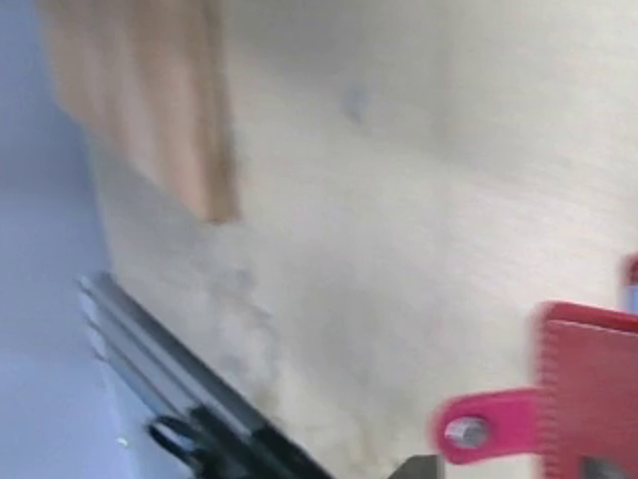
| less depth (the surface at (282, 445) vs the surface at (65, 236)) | The surface at (282, 445). |
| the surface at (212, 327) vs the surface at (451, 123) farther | The surface at (212, 327). |
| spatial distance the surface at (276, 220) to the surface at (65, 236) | 34.5 cm. |
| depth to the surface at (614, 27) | 19.4 cm. |
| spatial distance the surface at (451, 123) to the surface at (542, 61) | 4.4 cm. |
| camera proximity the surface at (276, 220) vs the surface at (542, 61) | The surface at (542, 61). |
